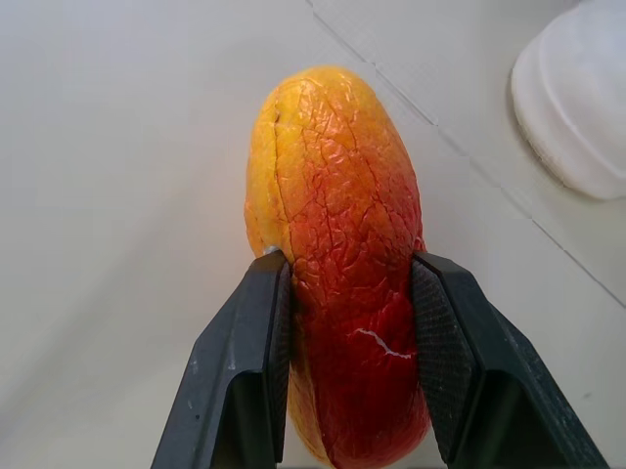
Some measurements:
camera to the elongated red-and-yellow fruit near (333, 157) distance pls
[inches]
3.5 in

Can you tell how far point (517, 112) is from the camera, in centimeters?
20.3 cm

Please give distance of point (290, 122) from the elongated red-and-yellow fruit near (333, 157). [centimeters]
1.5 cm

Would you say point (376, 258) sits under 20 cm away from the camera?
yes

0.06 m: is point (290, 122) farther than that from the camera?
yes

